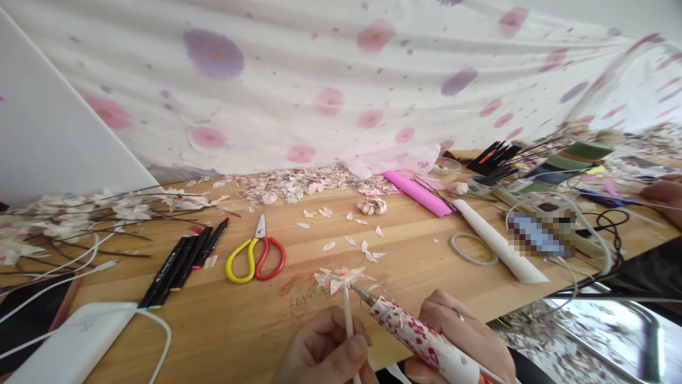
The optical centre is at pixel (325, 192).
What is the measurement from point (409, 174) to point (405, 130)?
0.20 meters

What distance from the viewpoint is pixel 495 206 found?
51.5 cm

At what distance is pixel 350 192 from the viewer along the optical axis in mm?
512

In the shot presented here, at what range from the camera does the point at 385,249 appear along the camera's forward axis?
1.197ft

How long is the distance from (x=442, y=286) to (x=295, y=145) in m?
0.56

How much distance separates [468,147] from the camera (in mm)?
773

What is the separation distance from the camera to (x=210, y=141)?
0.44 metres

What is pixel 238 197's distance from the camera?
46.5 cm

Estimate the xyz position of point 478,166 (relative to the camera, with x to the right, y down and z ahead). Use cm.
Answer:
(62.3, -14.0, 68.7)

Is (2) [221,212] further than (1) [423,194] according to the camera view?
No

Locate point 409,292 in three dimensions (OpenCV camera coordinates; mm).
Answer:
(148, 235, 299)

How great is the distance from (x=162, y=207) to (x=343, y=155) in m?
0.55

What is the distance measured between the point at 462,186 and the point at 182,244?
74.9cm

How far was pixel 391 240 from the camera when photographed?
15.21 inches

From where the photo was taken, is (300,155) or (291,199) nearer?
(291,199)

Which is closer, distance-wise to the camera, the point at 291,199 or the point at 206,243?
the point at 206,243

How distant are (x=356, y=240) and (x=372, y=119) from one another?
0.46 m

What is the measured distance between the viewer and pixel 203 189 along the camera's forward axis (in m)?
0.49

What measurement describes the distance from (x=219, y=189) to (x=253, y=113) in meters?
0.29

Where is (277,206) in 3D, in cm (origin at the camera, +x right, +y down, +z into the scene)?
(-13.0, 4.8, 45.2)

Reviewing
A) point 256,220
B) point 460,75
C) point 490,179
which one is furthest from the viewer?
point 490,179

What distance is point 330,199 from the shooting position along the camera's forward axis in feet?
1.57

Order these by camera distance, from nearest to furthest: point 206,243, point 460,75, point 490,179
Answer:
point 206,243, point 460,75, point 490,179
